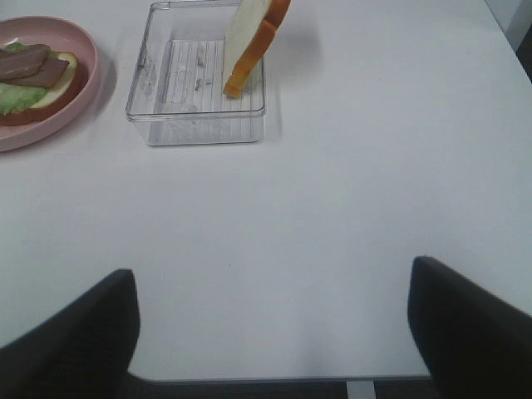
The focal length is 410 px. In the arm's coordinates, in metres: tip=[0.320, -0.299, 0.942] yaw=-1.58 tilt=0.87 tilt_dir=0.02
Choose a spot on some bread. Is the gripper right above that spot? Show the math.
Bread: pixel (61, 93)
Where the gripper would land: (268, 367)
Offset right in the picture: about -0.216 m
Offset up in the picture: about 0.270 m
Picture right, in the arm's axes = (cos(yaw), sin(yaw)) = (cos(-1.58), sin(-1.58)) = (-0.009, -1.000)
Picture up, in the arm's axes = (-sin(yaw), cos(yaw)) = (1.000, -0.009)
Move = offset right * picture right + offset up * picture up = -0.216 * (-0.009, -1.000) + 0.270 * (1.000, -0.009) = (0.272, 0.214) m
Target = tip + move = (0.320, -0.299) + (0.272, 0.214) = (0.592, -0.085) m
Length of the move = sqrt(0.272^2 + 0.214^2) = 0.346 m
Lined up (within 0.02 m)? 0.346 >= 0.02, so no
